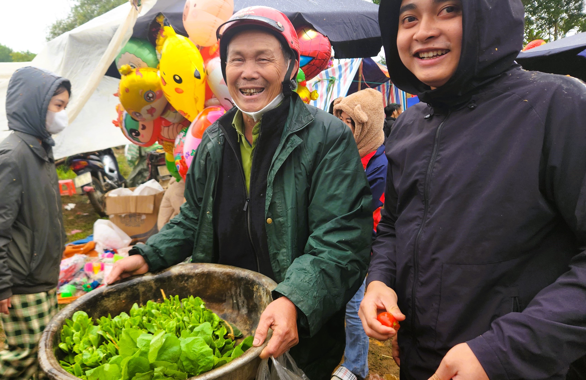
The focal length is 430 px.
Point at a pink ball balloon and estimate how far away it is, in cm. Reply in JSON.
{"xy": [199, 131], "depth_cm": 206.9}
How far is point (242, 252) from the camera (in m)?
1.201
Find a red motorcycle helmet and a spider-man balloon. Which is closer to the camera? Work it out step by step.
Red motorcycle helmet: pixel (266, 23), depth ≈ 111.8 cm
Spider-man balloon: pixel (313, 51), depth ≈ 218.8 cm
Depths: 111.8 < 218.8
Closer: red motorcycle helmet
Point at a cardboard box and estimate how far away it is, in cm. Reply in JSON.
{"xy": [135, 214], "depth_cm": 302.1}
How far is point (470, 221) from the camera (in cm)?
89.0
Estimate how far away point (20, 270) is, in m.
1.560
